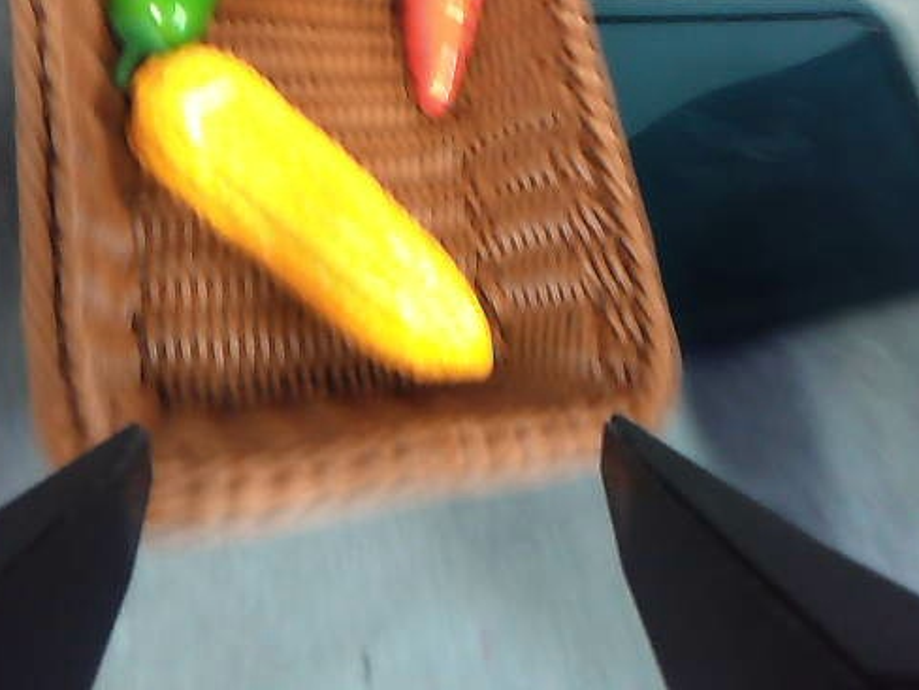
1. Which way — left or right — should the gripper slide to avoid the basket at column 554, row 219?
left
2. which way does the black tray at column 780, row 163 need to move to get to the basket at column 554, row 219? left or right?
left
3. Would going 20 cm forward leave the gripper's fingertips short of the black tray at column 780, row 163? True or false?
True.
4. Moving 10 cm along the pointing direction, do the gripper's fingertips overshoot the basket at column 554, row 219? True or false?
False.
